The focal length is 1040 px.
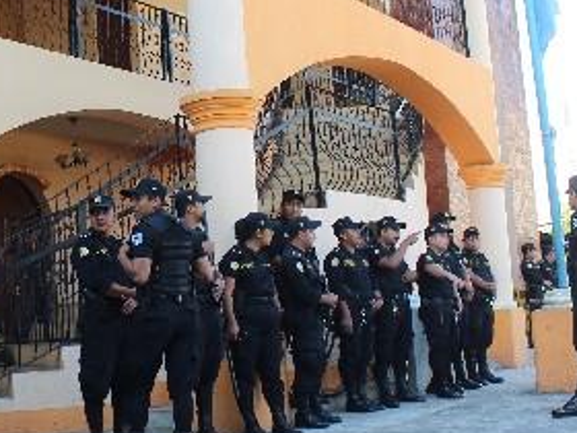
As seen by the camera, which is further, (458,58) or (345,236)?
(458,58)

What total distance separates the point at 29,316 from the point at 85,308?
128 inches

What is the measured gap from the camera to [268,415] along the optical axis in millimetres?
8212

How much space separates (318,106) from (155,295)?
9496mm

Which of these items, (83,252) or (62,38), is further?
(62,38)

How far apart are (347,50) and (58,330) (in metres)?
3.85

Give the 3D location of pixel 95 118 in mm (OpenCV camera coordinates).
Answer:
(-2678, -1364, 14295)

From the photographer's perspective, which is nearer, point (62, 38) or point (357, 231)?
point (357, 231)

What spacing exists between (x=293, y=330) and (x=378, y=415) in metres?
1.27

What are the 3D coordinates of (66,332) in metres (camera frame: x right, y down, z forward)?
(-2.03, 1.07, 9.44)

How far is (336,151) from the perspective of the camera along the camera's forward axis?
14.5 metres

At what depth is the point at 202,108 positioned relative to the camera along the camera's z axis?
8.10m

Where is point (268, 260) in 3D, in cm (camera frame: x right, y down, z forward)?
(-15, 33, 783)

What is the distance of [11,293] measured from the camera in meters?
10.0

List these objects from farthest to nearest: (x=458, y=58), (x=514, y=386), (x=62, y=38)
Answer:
1. (x=62, y=38)
2. (x=458, y=58)
3. (x=514, y=386)

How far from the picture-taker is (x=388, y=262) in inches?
377

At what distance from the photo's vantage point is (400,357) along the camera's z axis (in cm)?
995

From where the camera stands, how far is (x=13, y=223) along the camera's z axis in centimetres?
1257

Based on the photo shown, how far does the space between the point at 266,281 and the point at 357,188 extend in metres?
7.07

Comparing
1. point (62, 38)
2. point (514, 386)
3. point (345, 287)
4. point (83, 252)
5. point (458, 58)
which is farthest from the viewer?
point (62, 38)

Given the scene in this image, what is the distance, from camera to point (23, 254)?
10.4m

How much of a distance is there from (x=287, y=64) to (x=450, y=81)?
430 centimetres

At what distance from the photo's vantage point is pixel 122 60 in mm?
16210
